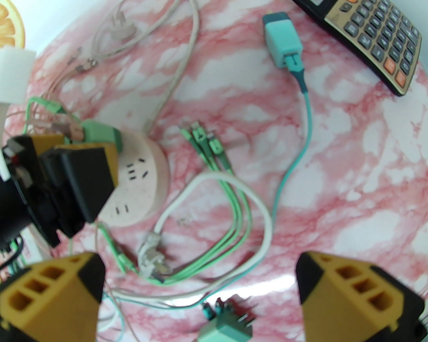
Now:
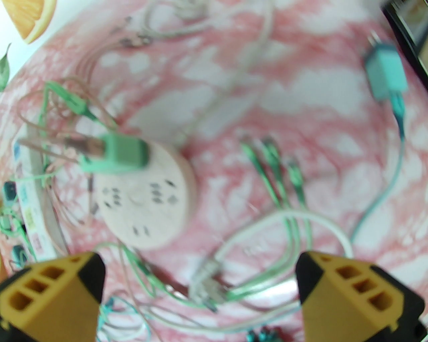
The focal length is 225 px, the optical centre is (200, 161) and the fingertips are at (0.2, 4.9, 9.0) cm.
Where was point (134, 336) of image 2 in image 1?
[110, 324]
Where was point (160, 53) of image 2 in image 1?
[102, 73]
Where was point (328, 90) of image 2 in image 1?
[230, 72]
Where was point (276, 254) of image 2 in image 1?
[206, 223]
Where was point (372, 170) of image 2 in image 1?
[286, 130]
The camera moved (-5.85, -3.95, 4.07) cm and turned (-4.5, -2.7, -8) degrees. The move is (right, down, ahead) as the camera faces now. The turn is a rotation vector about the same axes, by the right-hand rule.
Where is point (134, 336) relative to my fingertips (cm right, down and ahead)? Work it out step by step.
Match in image 1: (110, 324)
Lens distortion: too large to triangulate
Estimated depth ~ 21.5 cm
Right of the camera ~ -8.8 cm
Down from the camera ~ 23.5 cm
Offset = (right, down, depth) - fingertips = (-8.8, 23.5, 21.5) - (0.2, 4.9, 9.0) = (-9.0, 18.6, 12.5) cm
Between the fingers? no
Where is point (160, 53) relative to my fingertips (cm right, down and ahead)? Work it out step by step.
Match in image 1: (102, 73)
Lens distortion: too large to triangulate
Estimated depth ~ 22.3 cm
Right of the camera ~ -4.4 cm
Down from the camera ~ -12.0 cm
Offset = (right, down, depth) - fingertips = (-4.4, -12.0, 22.3) - (0.2, 4.9, 9.0) = (-4.6, -16.9, 13.3) cm
Between the fingers? no
